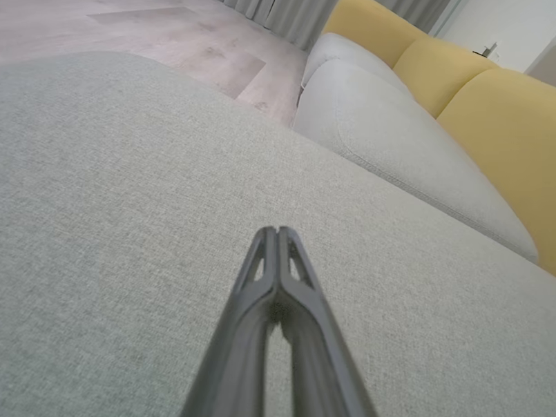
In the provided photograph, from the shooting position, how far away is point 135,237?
19.2cm

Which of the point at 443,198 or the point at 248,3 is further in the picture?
the point at 248,3

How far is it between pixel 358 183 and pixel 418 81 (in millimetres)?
1866

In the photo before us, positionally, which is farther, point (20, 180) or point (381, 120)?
point (381, 120)

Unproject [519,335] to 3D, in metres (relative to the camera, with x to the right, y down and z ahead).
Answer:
(0.218, 0.115, 0.298)

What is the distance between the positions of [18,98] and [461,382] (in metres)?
0.366

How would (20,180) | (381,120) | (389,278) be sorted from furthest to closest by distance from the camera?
(381,120), (389,278), (20,180)

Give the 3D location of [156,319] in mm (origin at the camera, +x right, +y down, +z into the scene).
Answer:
(-60, 55, 164)

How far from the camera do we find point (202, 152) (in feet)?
0.948

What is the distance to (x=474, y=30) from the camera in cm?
233.0

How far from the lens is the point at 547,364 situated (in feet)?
0.929

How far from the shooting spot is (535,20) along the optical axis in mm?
1739

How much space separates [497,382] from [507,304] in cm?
12.6

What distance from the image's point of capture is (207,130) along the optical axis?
328mm

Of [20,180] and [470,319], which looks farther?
[470,319]

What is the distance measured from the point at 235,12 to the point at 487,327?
348.0cm

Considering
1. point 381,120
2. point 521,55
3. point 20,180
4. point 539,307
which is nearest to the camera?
point 20,180

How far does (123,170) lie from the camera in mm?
229

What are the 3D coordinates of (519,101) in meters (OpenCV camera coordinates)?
(0.814, -0.364, 1.128)

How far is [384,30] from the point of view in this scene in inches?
98.02

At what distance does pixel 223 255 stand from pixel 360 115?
679mm

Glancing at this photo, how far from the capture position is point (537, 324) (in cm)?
32.8

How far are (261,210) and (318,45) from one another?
89.68 inches
